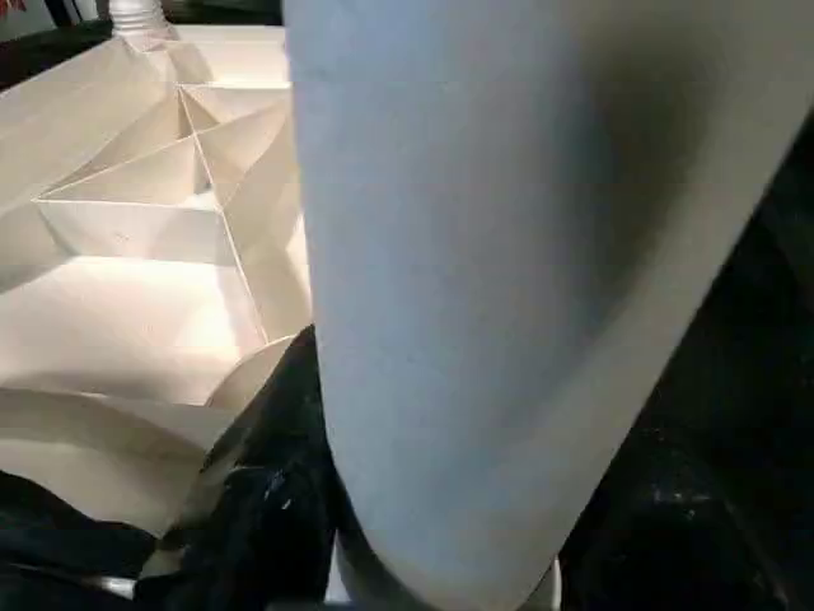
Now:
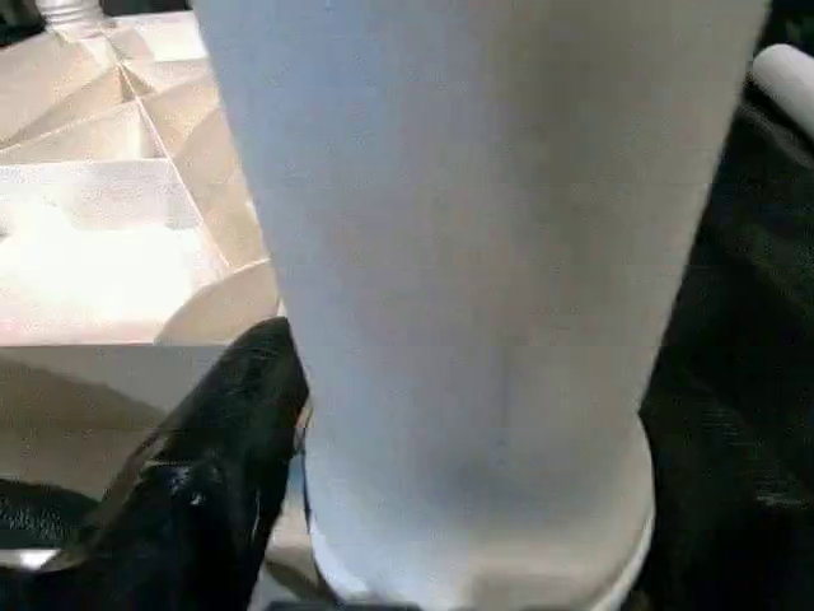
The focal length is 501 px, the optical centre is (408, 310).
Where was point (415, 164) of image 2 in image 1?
[548, 463]
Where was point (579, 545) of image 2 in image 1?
out of view
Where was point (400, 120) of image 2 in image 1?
[544, 444]
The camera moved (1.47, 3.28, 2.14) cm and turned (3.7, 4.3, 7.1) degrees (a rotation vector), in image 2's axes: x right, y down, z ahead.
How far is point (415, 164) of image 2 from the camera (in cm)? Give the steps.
Same point in image 1: (548, 463)
Lens distortion: small
Without the rotation = (548, 463) rotated by (-3.7, -4.3, -7.1) degrees = (530, 479)
Parallax in y = 479 − 164 = 315 px
Pixels from centre = 479 − 310 = 169 px
Depth = (focal length × move down − pixels from centre × move ahead) ÷ parallax = (501 × 3.28 − 169 × 2.14) ÷ 315 = (1643.28 − 361.66) ÷ 315 = 1281.62 ÷ 315 = 4.1 cm
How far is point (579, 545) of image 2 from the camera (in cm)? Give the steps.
Same point in image 1: out of view, so can't triangulate
Depth by eye ≈ 7.2 cm
